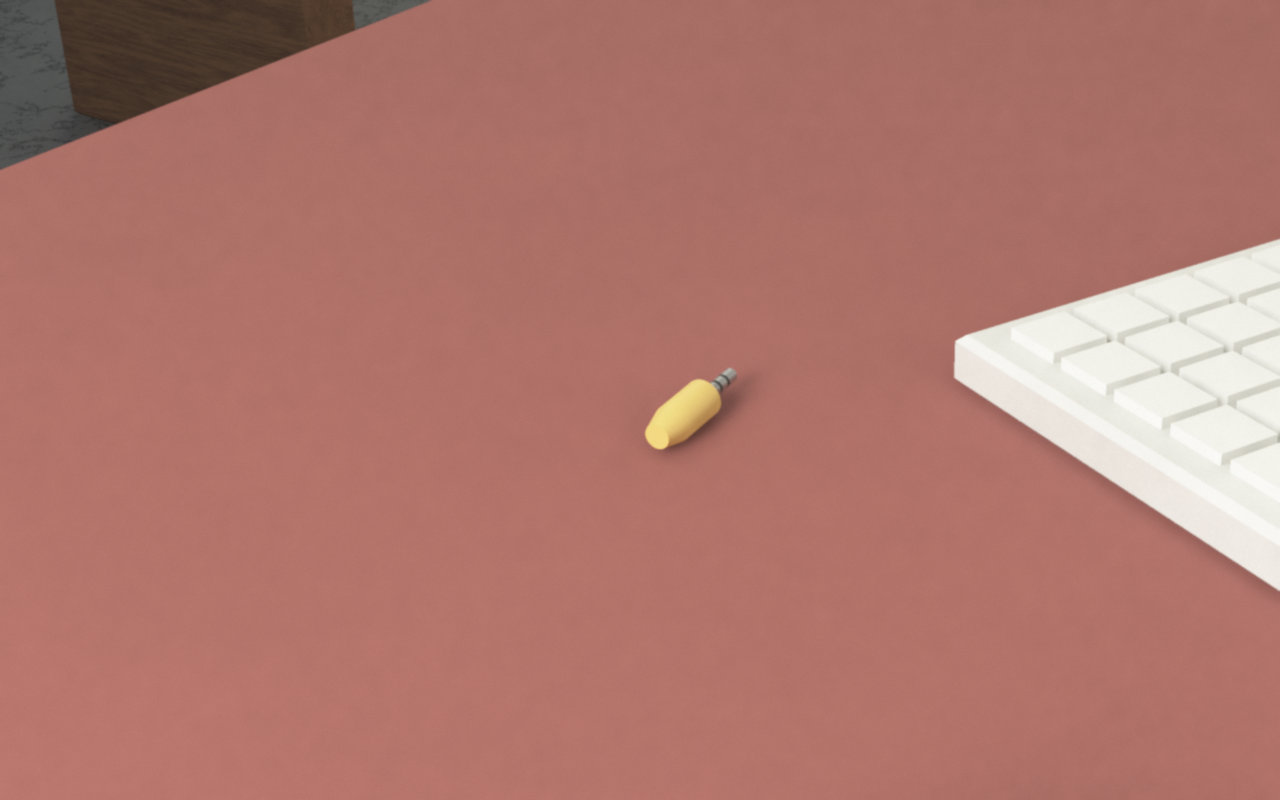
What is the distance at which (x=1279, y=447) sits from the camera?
0.459 meters

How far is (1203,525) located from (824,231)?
0.186 metres

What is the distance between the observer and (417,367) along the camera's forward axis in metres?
0.548

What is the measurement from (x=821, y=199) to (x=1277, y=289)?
0.151 m

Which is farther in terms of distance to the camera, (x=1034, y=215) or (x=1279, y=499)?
(x=1034, y=215)

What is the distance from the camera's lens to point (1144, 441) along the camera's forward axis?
1.543 feet

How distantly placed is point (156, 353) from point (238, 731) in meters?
0.173

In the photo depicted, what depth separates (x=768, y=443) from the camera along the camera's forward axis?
505 millimetres

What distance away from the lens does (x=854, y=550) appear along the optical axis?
46.2cm

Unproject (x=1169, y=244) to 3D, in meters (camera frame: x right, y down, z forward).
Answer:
(0.147, -0.043, 0.594)

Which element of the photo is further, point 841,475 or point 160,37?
point 160,37

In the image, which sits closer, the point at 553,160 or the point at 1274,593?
the point at 1274,593

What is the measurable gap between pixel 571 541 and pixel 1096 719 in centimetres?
12.4

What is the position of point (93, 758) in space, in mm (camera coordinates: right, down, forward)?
(-105, 69, 410)

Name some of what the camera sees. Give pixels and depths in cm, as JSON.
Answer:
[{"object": "plug", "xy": [687, 410], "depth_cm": 50.4}]

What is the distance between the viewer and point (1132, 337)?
1.666 feet

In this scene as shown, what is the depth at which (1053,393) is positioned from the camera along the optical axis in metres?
0.493

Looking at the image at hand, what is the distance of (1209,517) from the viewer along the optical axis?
0.452 m
